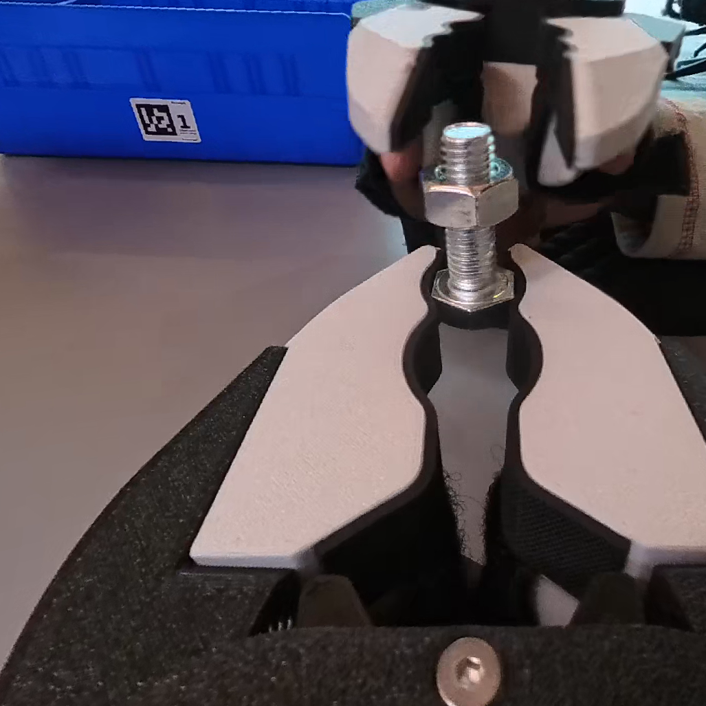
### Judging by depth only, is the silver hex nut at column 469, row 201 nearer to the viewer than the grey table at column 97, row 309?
Yes.

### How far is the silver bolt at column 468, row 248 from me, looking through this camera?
Close to 9.8 centimetres.

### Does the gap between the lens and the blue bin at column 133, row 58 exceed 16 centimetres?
Yes.

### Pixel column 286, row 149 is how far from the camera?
Pixel column 286, row 149 sits about 39.9 centimetres away.

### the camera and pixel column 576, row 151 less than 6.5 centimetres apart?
No.

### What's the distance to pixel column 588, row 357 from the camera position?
About 8.6 centimetres from the camera.

